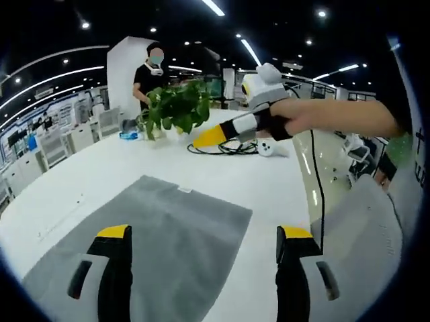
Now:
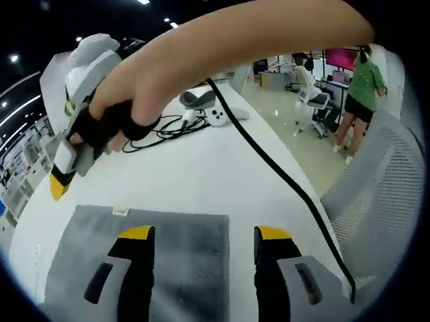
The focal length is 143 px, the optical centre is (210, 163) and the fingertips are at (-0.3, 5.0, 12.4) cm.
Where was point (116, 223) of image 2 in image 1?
[180, 196]
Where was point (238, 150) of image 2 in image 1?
[273, 177]
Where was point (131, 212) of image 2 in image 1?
[192, 192]
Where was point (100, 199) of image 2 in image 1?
[166, 177]
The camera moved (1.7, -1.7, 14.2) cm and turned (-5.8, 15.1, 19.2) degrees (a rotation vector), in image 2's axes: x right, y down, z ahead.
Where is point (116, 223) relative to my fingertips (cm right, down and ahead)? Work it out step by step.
Match in image 1: (180, 196)
Lens distortion: too large to triangulate
Estimated depth ≈ 18.2 cm
Right of the camera ≈ -15.4 cm
Down from the camera ≈ 9.9 cm
From the fingertips = (right, down, depth) - fingertips = (-15.4, 9.9, 18.2) - (-0.3, 5.0, 12.4) = (-15.1, 4.9, 5.8) cm
Between the fingers? no
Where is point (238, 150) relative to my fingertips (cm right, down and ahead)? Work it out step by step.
Match in image 1: (273, 177)
Lens distortion: small
Without the rotation = (273, 177) rotated by (5.8, -15.1, -19.2) degrees = (231, 148)
Shift in x = 231 - 238 = -7 px, too small to triangulate
Estimated depth ≈ 30.6 cm
Right of the camera = (x - centre x) * depth / focal length = (238 - 210) * 30.6 / 143 = 6.0 cm
Down from the camera = (y - centre y) * depth / focal length = (150 - 163) * 30.6 / 143 = -2.8 cm
From the fingertips = (right, down, depth) - fingertips = (6.0, -2.8, 30.6) - (-0.3, 5.0, 12.4) = (6.3, -7.8, 18.2) cm
Between the fingers? no
